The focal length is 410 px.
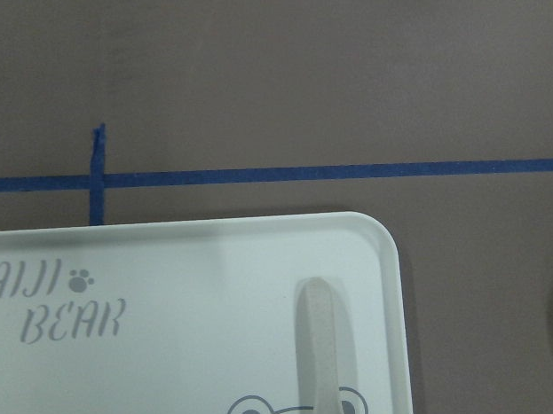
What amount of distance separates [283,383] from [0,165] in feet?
0.796

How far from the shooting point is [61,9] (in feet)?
0.985

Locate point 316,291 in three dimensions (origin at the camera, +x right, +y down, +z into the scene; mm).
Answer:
(27, 58, 281)

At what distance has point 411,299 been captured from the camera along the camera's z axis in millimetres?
290

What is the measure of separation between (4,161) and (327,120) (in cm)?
22.7

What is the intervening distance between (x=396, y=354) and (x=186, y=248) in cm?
15.7

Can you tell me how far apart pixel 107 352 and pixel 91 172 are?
12.1 centimetres

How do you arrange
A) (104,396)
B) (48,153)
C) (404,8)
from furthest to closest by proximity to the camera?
(404,8), (48,153), (104,396)

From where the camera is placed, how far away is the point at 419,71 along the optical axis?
1.032 ft

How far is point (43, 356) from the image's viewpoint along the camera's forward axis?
10.26 inches

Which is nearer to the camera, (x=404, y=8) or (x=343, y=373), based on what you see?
(x=343, y=373)

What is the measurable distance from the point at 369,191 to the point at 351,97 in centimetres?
7.1

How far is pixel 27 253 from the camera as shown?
0.270 meters

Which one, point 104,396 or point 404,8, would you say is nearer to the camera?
point 104,396

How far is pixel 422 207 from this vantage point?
300 mm

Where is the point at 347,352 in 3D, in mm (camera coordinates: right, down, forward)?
(48, 98, 279)

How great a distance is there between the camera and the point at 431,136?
308mm

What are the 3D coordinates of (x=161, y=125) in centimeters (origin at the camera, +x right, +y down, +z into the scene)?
(-8.1, -5.8, 29.4)

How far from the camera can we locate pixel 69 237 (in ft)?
0.888

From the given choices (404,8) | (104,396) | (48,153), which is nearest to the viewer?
(104,396)

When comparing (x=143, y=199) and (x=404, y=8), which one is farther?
(x=404, y=8)

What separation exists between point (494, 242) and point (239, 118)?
20.6 cm

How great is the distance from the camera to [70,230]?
0.269 m
